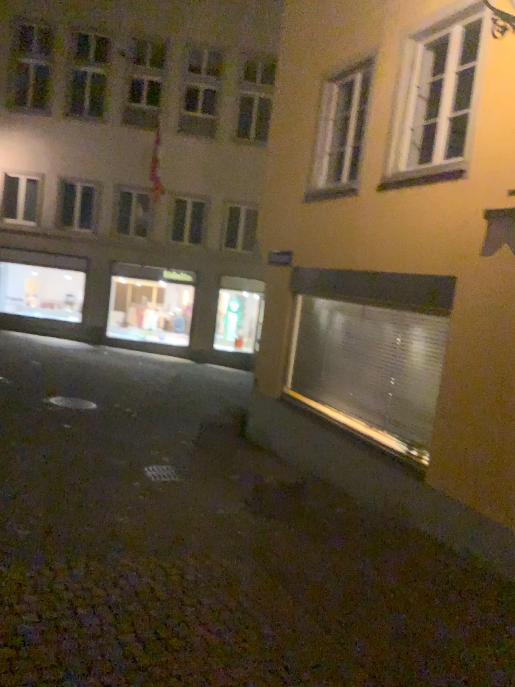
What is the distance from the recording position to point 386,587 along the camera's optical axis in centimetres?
399

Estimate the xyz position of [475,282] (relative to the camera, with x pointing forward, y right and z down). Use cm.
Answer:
(476, 180, -45)

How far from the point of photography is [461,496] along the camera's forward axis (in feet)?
15.8

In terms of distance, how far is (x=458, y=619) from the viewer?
3.62 m

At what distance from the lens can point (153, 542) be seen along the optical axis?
4336mm

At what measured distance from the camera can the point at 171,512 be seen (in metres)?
4.98

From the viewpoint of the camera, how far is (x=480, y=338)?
15.1 feet

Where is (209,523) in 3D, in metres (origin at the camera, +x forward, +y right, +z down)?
(4.85, -0.40, 1.58)

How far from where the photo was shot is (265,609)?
11.6ft

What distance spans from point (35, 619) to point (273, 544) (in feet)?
6.50

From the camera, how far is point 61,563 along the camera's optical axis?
3.81m

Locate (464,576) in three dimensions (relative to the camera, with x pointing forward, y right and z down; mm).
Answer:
(4238, 1527, 1773)

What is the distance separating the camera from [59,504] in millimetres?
4820

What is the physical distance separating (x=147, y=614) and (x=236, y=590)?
672 millimetres
